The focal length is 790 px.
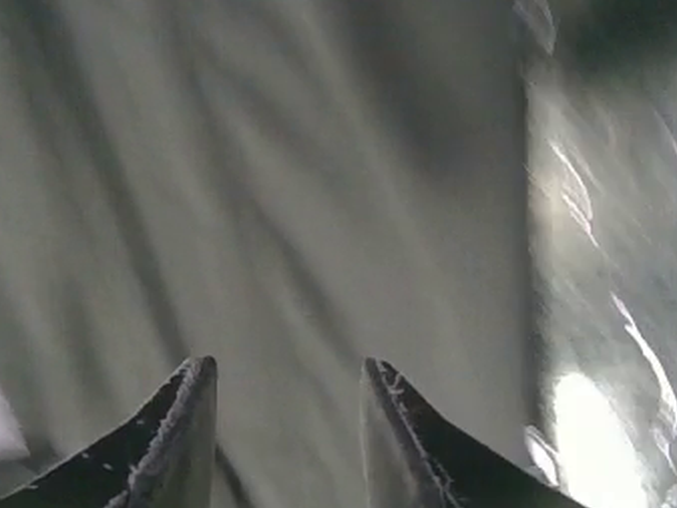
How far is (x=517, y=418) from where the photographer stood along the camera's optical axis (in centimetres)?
23.6

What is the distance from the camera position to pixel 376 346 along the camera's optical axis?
24.4cm

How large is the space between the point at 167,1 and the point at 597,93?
111 mm

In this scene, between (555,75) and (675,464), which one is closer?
(555,75)

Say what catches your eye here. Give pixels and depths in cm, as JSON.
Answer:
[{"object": "cloth", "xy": [250, 87], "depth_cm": 21.1}]

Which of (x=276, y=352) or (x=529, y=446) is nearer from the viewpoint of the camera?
(x=529, y=446)

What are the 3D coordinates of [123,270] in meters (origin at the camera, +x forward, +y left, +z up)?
(0.275, 0.076, -0.006)

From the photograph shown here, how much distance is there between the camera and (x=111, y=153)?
24.7 centimetres

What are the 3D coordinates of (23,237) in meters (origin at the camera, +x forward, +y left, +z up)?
(0.290, 0.119, 0.006)

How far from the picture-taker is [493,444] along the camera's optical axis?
0.246m

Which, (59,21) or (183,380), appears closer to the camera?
(183,380)

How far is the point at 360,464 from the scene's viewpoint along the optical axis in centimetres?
27.9

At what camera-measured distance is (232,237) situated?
0.244m

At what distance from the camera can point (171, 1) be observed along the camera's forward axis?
206 mm

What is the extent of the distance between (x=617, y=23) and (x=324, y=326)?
0.411 feet

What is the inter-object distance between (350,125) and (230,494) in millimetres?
189

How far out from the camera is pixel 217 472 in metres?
0.321

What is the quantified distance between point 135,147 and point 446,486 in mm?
181
